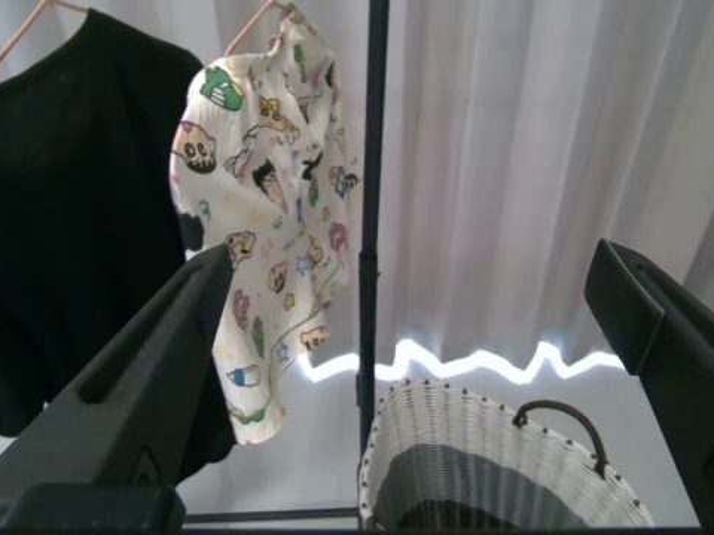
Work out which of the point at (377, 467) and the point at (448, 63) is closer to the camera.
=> The point at (377, 467)
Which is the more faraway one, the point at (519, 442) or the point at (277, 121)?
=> The point at (519, 442)
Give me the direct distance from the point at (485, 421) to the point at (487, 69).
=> About 0.683 metres
